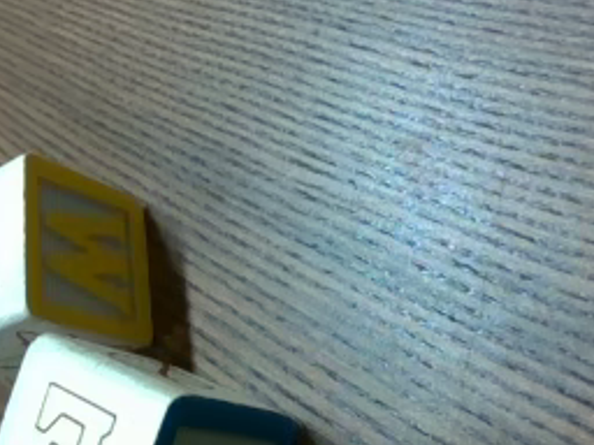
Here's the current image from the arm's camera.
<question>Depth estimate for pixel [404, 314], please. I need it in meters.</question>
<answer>0.110 m</answer>
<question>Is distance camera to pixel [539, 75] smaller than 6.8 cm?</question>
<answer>no</answer>
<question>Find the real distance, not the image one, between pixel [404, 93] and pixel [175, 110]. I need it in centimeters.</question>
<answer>5.0 cm</answer>
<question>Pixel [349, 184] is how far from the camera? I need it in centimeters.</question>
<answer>12.2 cm</answer>
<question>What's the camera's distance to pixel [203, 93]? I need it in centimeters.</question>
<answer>14.7 cm</answer>
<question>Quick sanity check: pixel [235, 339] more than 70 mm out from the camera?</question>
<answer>yes</answer>
